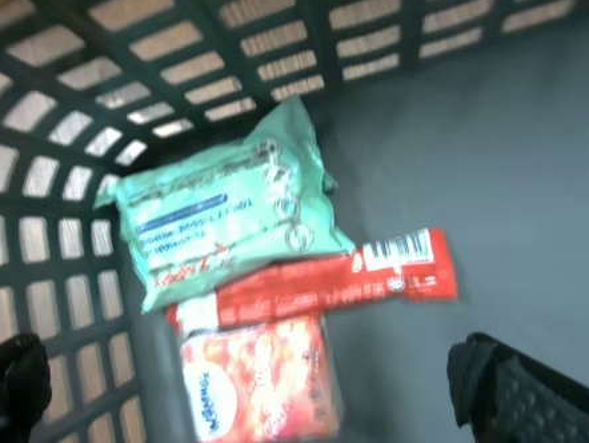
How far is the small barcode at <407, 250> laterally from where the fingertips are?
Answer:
From here, 7.5 centimetres to the right.
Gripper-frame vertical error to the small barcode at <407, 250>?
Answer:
It's 4.1 centimetres down in the gripper's frame.
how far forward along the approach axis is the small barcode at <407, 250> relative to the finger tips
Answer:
About 10.9 centimetres, forward only.
